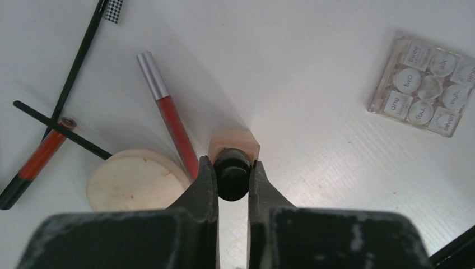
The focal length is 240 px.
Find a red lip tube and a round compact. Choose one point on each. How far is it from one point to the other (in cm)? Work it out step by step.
Red lip tube: at (51, 143), depth ≈ 20.8 cm
Round compact: at (139, 181), depth ≈ 19.7 cm
Gap in the image plane ≈ 8.7 cm
Depth gap = 20.8 - 19.7 = 1.1 cm
Straight-line distance = √(gap in the image plane² + depth gap²) = √(8.7² + 1.1²) = 8.8 cm
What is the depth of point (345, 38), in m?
0.20
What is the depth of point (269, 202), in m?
0.08
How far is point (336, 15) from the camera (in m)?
0.20
